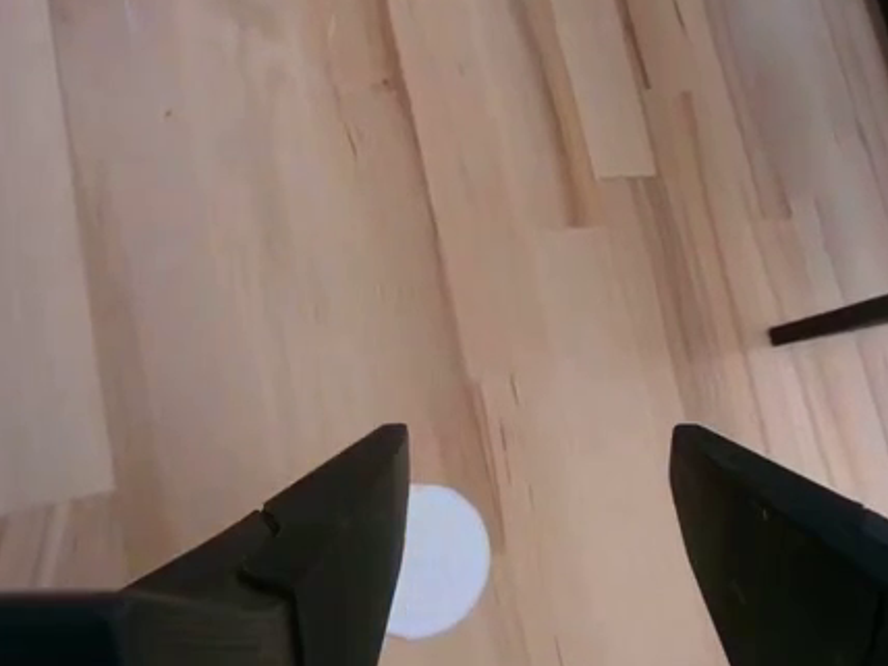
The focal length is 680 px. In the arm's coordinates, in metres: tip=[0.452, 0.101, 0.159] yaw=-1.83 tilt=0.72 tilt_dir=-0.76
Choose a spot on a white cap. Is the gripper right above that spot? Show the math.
White cap: pixel (445, 559)
Where the gripper would land: (347, 484)
Offset right in the picture ≈ 0.018 m
Offset up in the picture ≈ -0.024 m
Picture right, in the arm's axes = (cos(yaw), sin(yaw)) = (cos(-1.83), sin(-1.83)) = (-0.256, -0.967)
Picture up, in the arm's axes = (-sin(yaw), cos(yaw)) = (0.967, -0.256)
Move = offset right * picture right + offset up * picture up = 0.018 * (-0.256, -0.967) + (-0.024) * (0.967, -0.256) = (-0.028, -0.011) m
Goal = tip + move = (0.452, 0.101) + (-0.028, -0.011) = (0.424, 0.090) m
Length of the move = sqrt((-0.028)^2 + (-0.011)^2) = 0.030 m
Lined up (within 0.02 m)? 0.030 >= 0.02, so no
